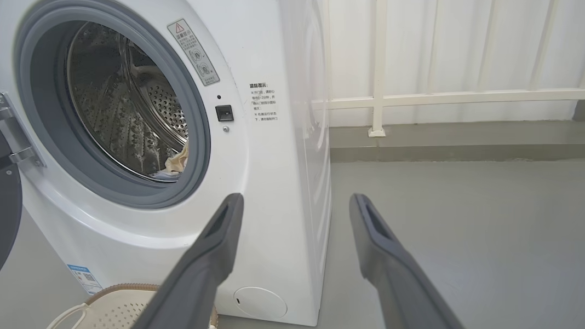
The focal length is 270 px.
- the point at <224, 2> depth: 26.9 cm.
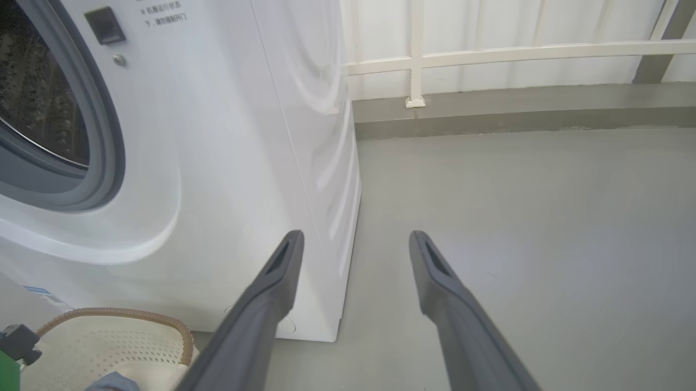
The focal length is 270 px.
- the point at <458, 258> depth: 52.1 cm.
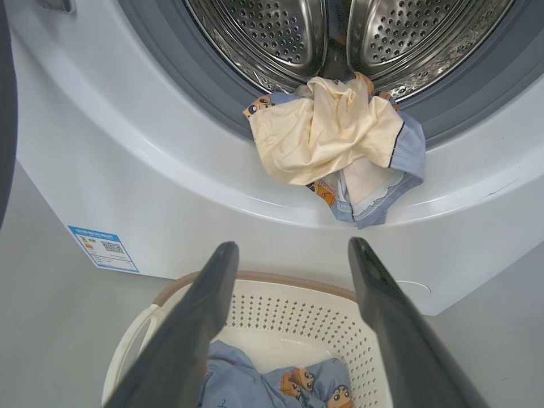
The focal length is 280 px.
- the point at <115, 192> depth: 30.3 cm.
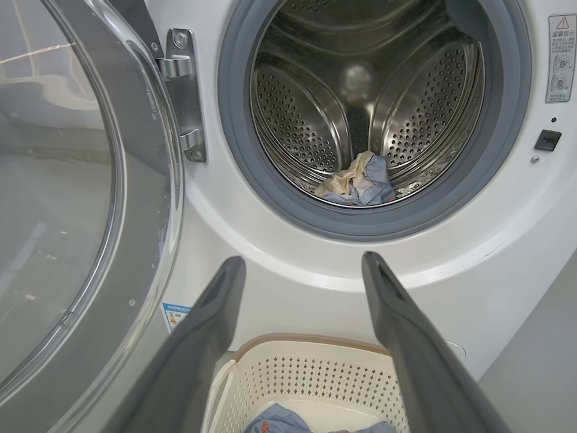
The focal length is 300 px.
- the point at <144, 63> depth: 16.2 cm.
